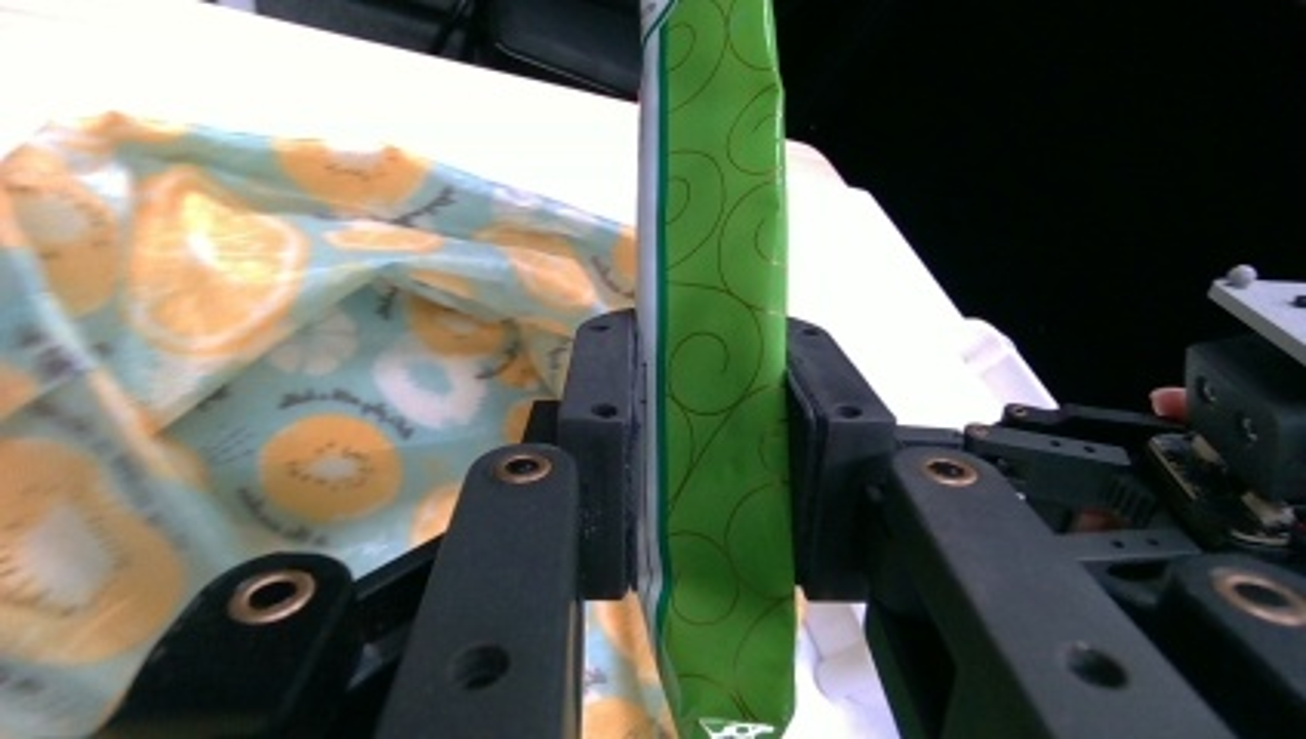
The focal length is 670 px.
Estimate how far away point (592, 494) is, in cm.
8.4
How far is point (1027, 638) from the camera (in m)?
0.05
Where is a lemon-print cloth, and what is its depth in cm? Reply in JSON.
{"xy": [297, 306], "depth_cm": 17.8}
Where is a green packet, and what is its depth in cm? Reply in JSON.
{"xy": [719, 546], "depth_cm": 9.2}
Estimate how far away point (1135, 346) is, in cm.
90.7
